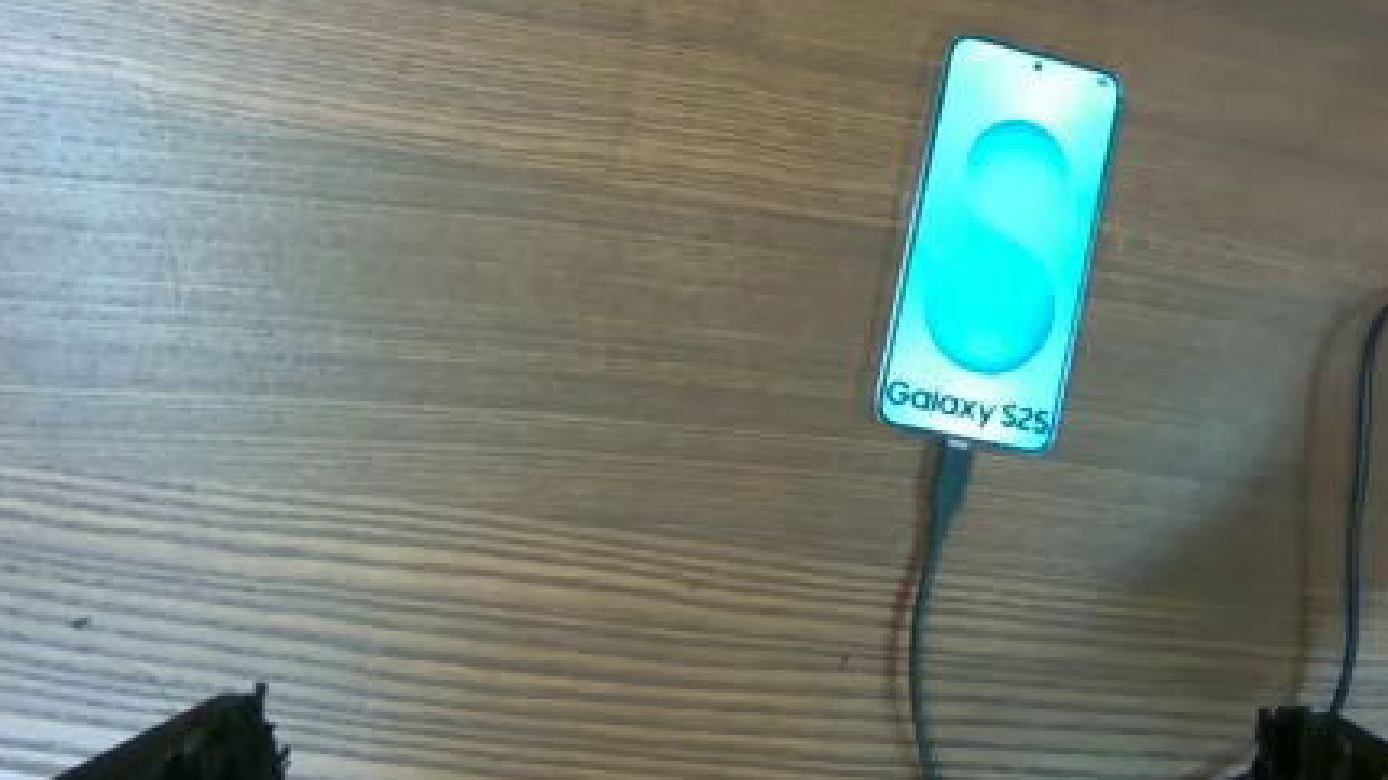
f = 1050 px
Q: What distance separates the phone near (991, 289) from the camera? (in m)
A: 0.392
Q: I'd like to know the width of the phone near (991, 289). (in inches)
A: 2.8
